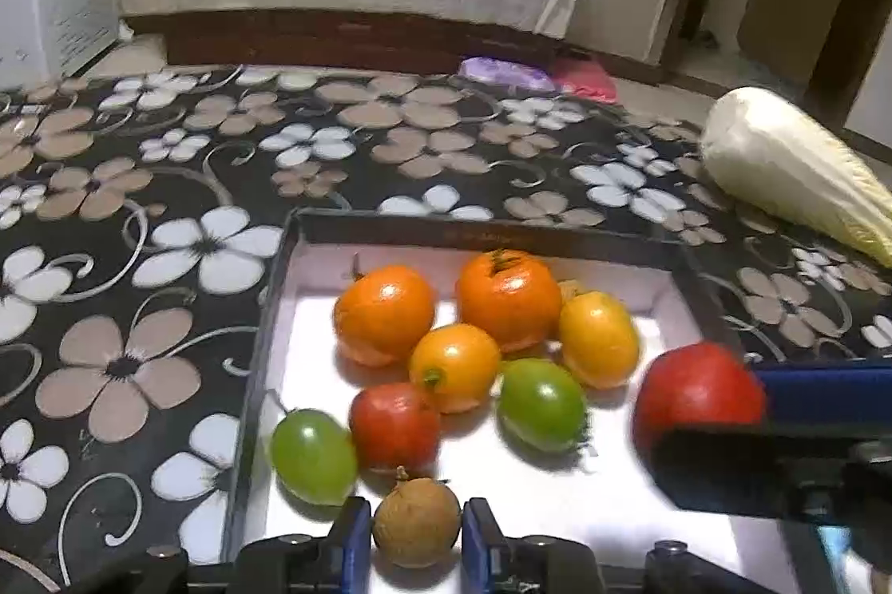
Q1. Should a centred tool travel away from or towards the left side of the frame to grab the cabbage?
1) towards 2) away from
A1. 2

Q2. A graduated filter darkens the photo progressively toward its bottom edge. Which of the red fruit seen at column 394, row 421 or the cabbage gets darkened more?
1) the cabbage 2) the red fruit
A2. 2

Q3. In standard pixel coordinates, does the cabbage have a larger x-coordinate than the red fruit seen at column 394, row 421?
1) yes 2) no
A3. 1

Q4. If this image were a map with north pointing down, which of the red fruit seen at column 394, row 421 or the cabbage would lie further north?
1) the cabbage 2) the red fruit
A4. 2

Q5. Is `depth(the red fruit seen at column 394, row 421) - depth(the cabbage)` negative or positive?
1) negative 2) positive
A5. 1

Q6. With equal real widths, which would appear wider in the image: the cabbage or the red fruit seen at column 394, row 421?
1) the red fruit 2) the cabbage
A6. 1

